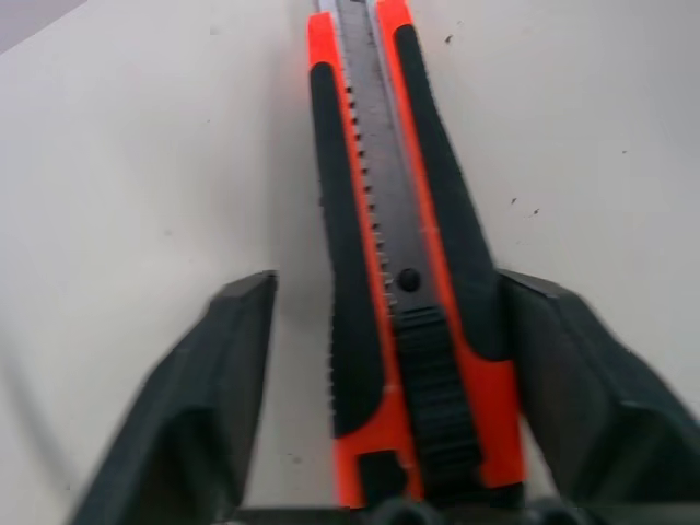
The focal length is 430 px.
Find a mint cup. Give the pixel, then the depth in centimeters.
can't see any mint cup
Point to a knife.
(383, 220)
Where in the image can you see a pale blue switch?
not found
